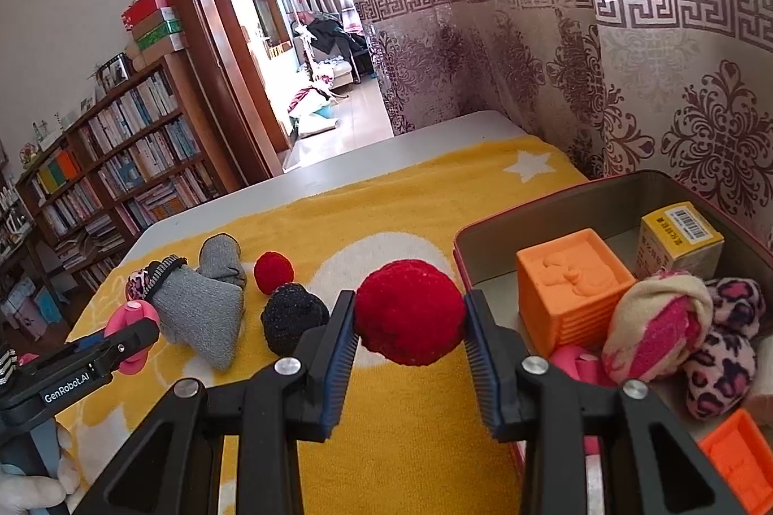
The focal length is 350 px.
If the orange block located at (572,280) and the black knitted ball were accidentally swapped, on which side of the orange block located at (572,280) would the black knitted ball then be, right or left?

right

To stop the red pompom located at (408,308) from being pushed sideways into the black knitted ball, which side of the red pompom should a stopper go on, right or left, as the camera sees it?

left

Which side of the orange block located at (572,280) do I nudge, right or left, so it ends up closer to the middle of the image?

right

Measuring x from the photo's centre, increasing to the right, is the yellow box located at (675,236)'s horizontal error positive or negative?

positive

